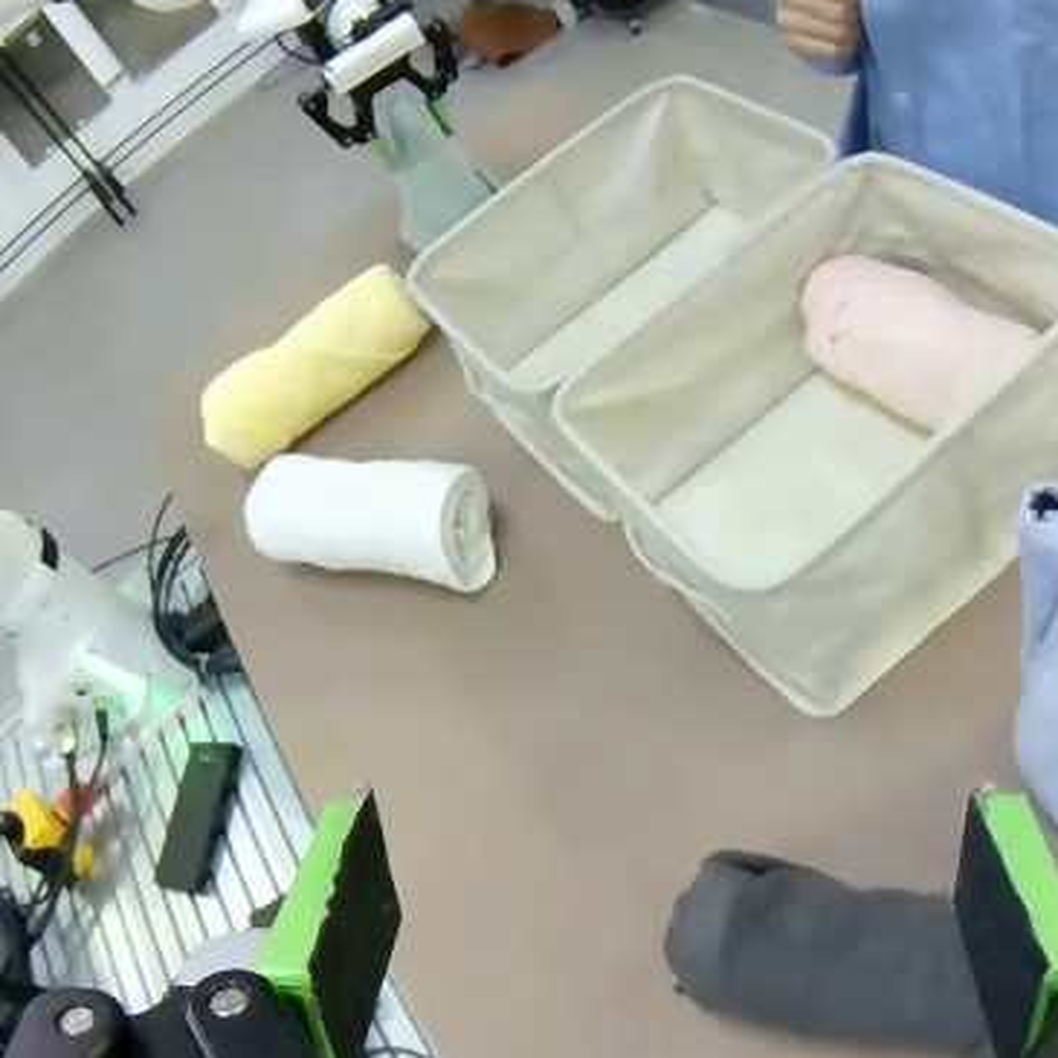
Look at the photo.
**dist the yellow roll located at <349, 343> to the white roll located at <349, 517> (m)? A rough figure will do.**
Roughly 0.22 m.

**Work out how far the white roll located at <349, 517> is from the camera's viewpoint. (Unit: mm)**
Depth: 749 mm.

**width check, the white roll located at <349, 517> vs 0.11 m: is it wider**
nope

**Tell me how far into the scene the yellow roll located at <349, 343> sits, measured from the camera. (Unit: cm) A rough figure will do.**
Estimated at 89 cm.

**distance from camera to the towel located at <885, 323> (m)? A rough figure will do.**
I'd estimate 0.64 m.

